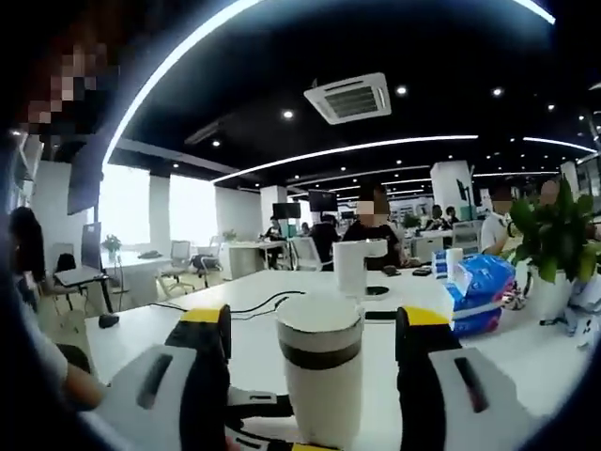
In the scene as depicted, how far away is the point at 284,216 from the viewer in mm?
4431

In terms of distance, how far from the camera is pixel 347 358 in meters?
0.098

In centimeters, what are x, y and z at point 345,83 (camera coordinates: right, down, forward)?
(40.8, -159.6, 189.2)

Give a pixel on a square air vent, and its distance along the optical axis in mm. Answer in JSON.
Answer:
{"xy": [352, 94], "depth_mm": 2104}

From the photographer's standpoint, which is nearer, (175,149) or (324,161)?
(175,149)

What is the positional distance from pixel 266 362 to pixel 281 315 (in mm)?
325

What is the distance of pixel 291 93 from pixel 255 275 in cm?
257.5

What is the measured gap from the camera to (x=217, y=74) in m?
1.851

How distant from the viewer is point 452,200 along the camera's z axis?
173.19 inches

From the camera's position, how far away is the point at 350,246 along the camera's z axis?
69.8 cm

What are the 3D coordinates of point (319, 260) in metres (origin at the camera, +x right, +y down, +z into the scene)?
(0.116, 0.498, 2.375)

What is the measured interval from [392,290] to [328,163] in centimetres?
506.1

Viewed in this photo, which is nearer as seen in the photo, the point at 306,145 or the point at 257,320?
the point at 257,320

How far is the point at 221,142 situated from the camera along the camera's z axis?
371.8cm

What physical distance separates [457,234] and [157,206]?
6.166m

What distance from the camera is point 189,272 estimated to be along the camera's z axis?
2.729 m

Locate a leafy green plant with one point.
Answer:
(554, 235)

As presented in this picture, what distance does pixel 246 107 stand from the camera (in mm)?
2717
